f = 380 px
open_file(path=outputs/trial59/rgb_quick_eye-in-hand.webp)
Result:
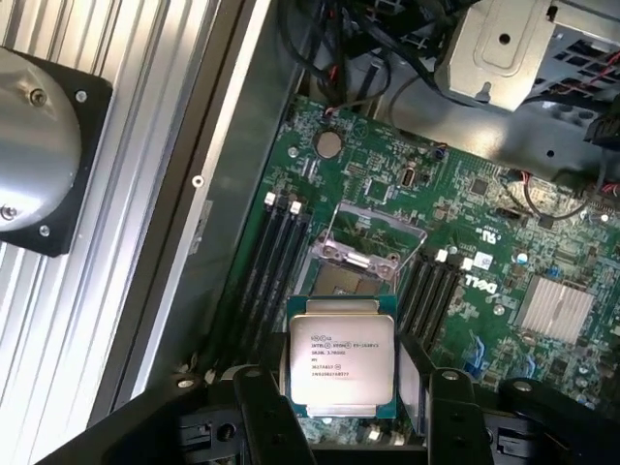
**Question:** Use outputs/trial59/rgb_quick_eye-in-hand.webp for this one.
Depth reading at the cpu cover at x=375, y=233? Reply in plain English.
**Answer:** The cpu cover at x=375, y=233 sits 29.9 centimetres from the camera.

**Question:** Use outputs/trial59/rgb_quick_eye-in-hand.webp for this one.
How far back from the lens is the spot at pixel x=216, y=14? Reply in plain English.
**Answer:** Seen from the camera, the spot at pixel x=216, y=14 lies at a depth of 14.6 centimetres.

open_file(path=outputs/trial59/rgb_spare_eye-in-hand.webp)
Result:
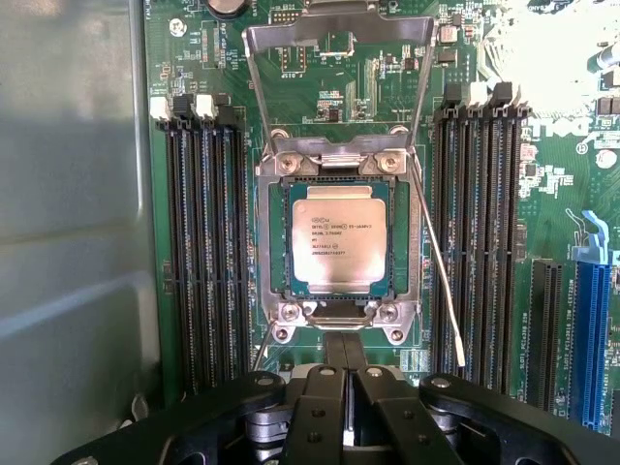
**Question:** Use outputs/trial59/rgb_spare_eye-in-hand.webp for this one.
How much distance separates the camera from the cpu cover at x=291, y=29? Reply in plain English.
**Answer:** Relative to the camera, the cpu cover at x=291, y=29 sits at a depth of 11.4 centimetres.

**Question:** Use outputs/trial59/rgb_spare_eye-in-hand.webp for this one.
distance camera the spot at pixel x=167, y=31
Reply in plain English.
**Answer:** The distance from the camera to the spot at pixel x=167, y=31 comes out to 17.6 centimetres.

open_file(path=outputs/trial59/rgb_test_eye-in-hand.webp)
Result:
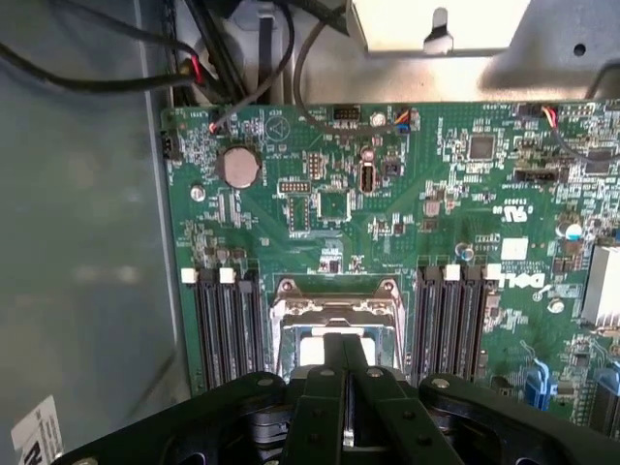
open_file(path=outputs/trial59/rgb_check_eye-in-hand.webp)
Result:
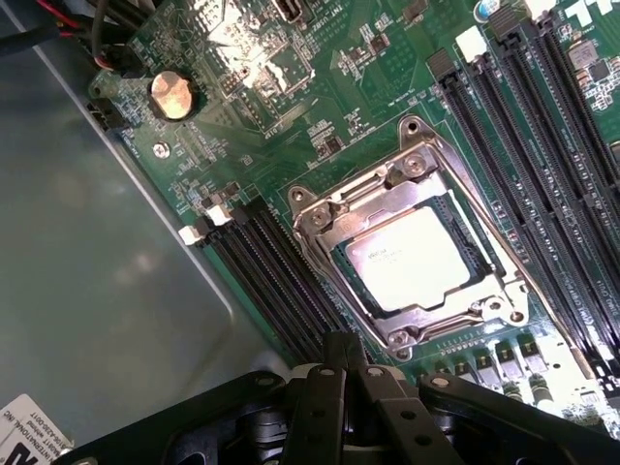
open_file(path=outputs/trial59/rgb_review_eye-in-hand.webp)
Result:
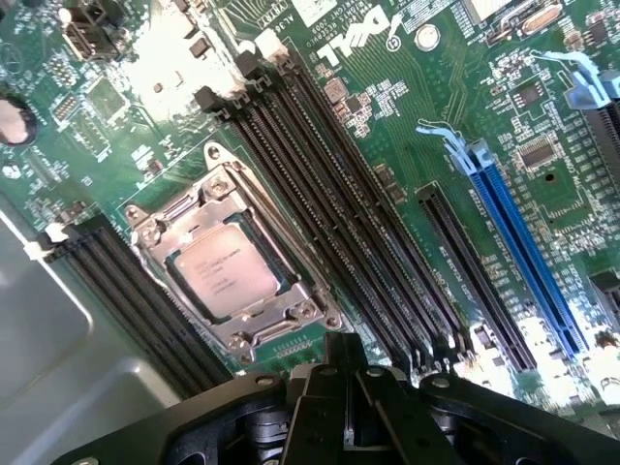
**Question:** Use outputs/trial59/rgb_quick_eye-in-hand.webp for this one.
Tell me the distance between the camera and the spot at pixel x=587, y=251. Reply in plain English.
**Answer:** The picture puts the spot at pixel x=587, y=251 at a depth of 29.2 centimetres.

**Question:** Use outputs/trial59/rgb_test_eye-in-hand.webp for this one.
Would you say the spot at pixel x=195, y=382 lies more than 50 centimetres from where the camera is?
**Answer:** no

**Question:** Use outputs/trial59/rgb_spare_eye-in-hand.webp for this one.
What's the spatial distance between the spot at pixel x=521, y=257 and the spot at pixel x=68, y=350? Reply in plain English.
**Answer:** The distance from the spot at pixel x=521, y=257 to the spot at pixel x=68, y=350 is 19.1 centimetres.

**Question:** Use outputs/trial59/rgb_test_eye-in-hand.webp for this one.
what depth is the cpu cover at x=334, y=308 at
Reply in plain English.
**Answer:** From where the picture was taken, the cpu cover at x=334, y=308 is about 21.0 centimetres away.

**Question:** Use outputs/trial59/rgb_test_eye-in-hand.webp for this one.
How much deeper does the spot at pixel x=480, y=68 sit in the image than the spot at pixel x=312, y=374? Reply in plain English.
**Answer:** The depth gap between the spot at pixel x=312, y=374 and the farther spot at pixel x=480, y=68 is 8.1 centimetres.

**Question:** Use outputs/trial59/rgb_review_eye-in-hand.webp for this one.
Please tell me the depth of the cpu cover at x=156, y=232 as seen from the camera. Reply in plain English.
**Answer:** From the lens, the cpu cover at x=156, y=232 is about 17.9 centimetres away.

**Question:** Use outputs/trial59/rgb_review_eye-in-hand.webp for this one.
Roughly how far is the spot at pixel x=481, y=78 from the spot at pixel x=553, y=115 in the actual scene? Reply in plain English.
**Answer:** The spot at pixel x=553, y=115 lies at a distance from the spot at pixel x=481, y=78 of about 2.8 centimetres.

